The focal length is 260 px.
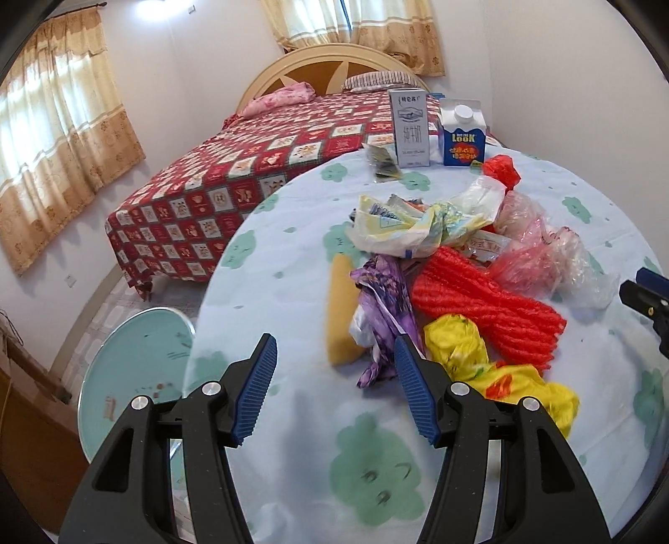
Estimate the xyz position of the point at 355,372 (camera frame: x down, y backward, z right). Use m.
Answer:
(0.063, -0.159, 0.013)

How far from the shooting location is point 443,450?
10.6 cm

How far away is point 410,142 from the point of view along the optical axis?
357mm

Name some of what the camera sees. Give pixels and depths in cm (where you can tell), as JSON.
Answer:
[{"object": "red foam net", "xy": [481, 301]}, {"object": "tan sponge-like block", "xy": [343, 310], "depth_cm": 16.7}, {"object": "teal bin", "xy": [134, 373], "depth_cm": 27.4}, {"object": "purple wrapper", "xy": [383, 301], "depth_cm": 13.9}, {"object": "yellow bag", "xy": [481, 360], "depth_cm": 11.0}, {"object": "bed", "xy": [251, 168], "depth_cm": 62.4}]

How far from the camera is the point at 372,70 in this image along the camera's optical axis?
178.0 centimetres

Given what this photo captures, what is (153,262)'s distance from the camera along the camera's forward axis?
1.028 meters

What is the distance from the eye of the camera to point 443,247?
15.4 cm

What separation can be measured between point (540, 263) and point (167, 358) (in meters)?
0.449

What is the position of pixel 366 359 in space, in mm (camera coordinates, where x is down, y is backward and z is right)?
(55, -162, 20)

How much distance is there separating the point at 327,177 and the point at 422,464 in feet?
1.251

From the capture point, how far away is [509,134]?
159.4cm

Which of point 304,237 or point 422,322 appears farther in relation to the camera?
point 304,237

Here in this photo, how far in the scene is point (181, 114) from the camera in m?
2.014

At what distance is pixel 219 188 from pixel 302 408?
713 millimetres

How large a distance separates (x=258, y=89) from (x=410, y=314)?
2812 millimetres

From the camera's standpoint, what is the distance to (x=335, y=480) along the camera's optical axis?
0.101 m

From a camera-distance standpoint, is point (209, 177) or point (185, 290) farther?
point (185, 290)

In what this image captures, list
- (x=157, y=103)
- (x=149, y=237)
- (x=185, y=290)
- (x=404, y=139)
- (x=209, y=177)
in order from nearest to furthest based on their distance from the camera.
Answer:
(x=404, y=139), (x=209, y=177), (x=149, y=237), (x=185, y=290), (x=157, y=103)
